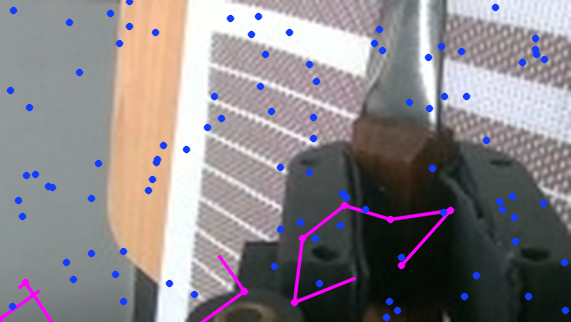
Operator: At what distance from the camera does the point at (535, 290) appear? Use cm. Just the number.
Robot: 7.3
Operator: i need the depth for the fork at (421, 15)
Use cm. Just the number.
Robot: 9.7
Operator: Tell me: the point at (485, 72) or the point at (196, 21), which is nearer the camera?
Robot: point at (485, 72)
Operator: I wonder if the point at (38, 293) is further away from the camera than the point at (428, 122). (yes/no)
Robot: Yes
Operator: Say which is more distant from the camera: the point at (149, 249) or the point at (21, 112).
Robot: point at (21, 112)
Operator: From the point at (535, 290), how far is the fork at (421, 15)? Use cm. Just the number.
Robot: 4.1
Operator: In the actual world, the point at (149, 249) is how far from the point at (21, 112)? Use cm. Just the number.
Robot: 100.3
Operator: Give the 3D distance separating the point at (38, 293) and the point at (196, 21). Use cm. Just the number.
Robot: 120.7
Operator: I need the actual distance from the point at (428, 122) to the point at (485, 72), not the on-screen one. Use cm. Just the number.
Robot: 8.3
